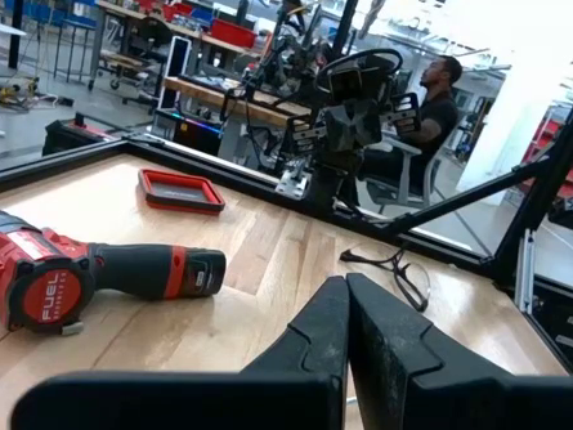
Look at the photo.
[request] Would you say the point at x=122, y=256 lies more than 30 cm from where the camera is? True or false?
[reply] true
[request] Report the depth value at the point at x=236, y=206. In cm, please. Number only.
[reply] 70.1
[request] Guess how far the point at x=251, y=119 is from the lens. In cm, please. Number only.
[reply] 232.4
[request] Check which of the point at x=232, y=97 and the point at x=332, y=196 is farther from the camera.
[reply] point at x=232, y=97
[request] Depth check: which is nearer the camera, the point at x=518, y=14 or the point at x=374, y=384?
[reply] point at x=374, y=384
